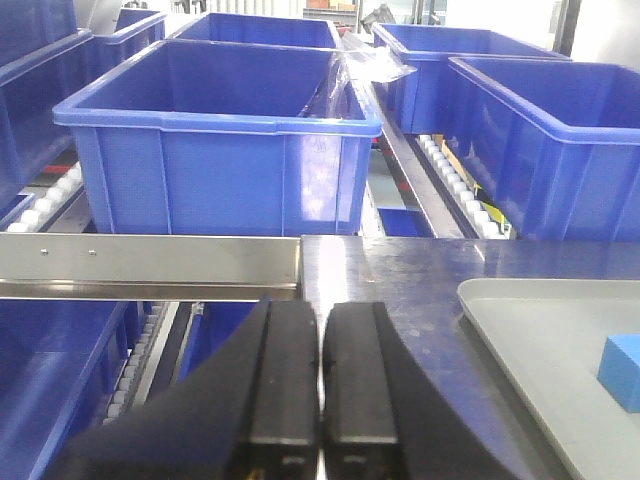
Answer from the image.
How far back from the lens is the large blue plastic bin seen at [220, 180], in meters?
It's 0.568 meters away.
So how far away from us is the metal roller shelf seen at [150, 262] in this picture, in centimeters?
It's about 60.9 centimeters away.
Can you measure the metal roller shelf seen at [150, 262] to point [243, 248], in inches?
Best guess: 4.6 inches.
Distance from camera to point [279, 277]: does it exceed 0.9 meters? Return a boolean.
False
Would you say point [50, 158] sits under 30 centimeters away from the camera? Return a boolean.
False
